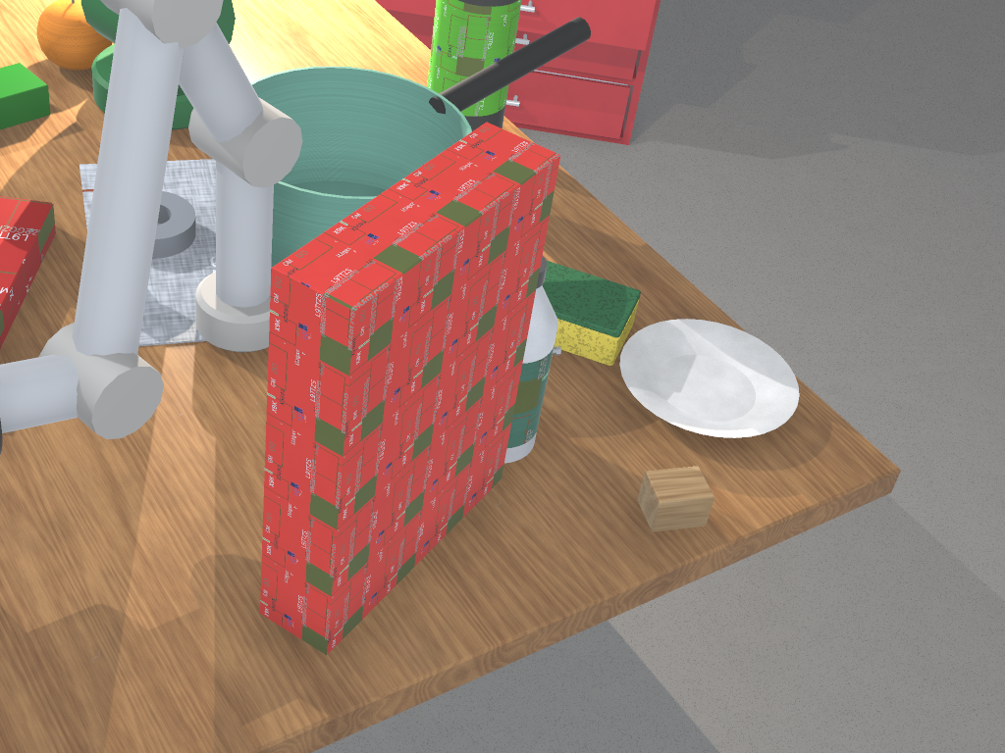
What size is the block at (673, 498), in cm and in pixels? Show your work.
True span ≈ 5.3 cm
Endpoints: (638, 502), (712, 494)
Apparent span = sqrt((712 - 638)^2 + (502 - 494)^2) = 74 px
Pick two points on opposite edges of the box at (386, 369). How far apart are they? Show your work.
True span ≈ 30.2 cm
Endpoints: (336, 645), (424, 164)
Apparent span = sqrt((424 - 336)^2 + (645 - 164)^2) = 489 px
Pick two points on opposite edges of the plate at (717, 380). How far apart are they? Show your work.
True span ≈ 14.2 cm
Endpoints: (621, 353), (797, 403)
Apparent span = sqrt((797 - 621)^2 + (403 - 353)^2) = 183 px
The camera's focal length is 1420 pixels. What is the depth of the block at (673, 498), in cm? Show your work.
Distance = focal length * true span / apparent span = 1420 * 5.3 / 74 = 101.7 cm
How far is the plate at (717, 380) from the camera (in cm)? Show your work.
Distance = focal length * true span / apparent span = 1420 * 14.2 / 183 = 110.2 cm
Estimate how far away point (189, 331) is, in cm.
108.6
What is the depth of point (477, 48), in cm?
126.6
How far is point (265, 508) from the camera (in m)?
0.828
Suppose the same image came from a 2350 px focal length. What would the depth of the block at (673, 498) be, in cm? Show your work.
Distance = focal length * true span / apparent span = 2350 * 5.3 / 74 = 168.3 cm
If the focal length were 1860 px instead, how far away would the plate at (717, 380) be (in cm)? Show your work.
Distance = focal length * true span / apparent span = 1860 * 14.2 / 183 = 144.3 cm
